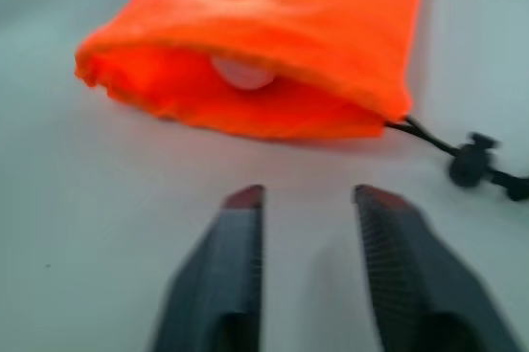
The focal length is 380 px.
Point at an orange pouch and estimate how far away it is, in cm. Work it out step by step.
Position in the image: (290, 9)
Edges: (84, 40), (411, 40)
Size in pixels = 411 - 84 = 327 px
Actual size ≈ 13.2 cm
Distance from the camera = focal length × actual size / size in pixels = 380 × 13.2 / 327 = 15.3 cm
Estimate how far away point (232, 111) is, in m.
0.156
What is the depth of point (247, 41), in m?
0.135
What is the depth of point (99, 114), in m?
0.162
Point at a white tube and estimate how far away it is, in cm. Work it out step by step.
Position in the image: (243, 72)
Edges: (214, 68), (268, 83)
Size in pixels = √((268 - 214)² + (83 - 68)²) = 56 px
Actual size ≈ 2.4 cm
Distance from the camera = focal length × actual size / size in pixels = 380 × 2.4 / 56 = 16.3 cm
